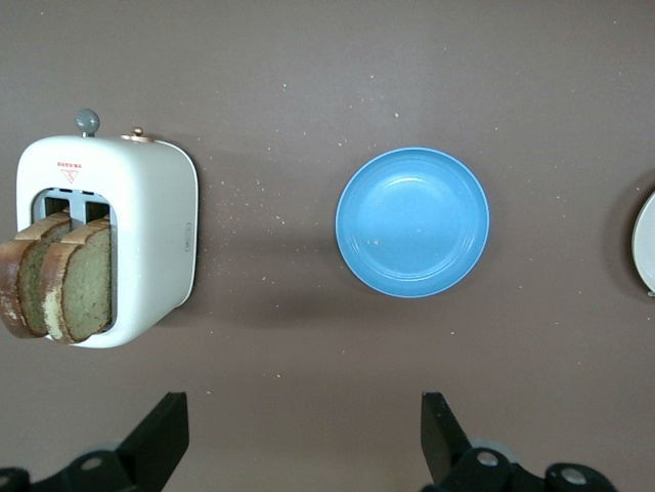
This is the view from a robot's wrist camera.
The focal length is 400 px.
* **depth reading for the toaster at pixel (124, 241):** 39.8 cm.
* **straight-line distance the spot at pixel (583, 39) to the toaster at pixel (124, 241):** 58.3 cm.
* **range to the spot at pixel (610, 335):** 56.6 cm.
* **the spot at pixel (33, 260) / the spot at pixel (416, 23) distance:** 49.1 cm.
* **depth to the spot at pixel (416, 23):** 48.7 cm.
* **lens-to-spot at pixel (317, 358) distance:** 59.2 cm.
